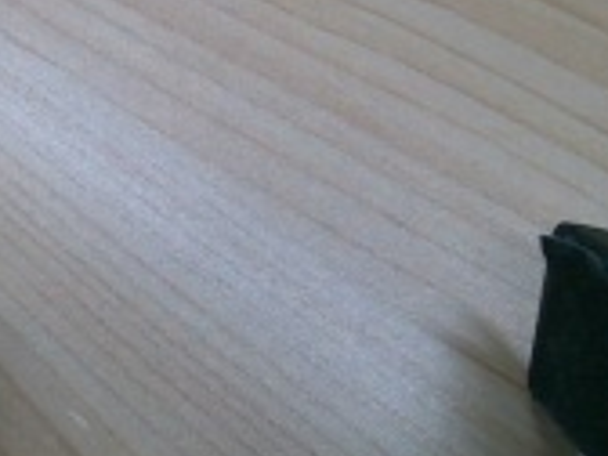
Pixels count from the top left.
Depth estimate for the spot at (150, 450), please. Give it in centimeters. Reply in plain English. The spot at (150, 450) sits about 9.7cm away.
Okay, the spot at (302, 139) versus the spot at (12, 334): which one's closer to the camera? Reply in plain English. The spot at (12, 334) is nearer the lens.
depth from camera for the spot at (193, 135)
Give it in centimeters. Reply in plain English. Looks like 12.0cm.
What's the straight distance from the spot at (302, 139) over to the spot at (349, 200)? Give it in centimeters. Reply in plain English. Around 1.2cm.
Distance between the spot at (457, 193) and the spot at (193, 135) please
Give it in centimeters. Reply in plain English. Around 4.0cm.
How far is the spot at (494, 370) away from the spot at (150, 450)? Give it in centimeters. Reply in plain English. I'd say 4.7cm.
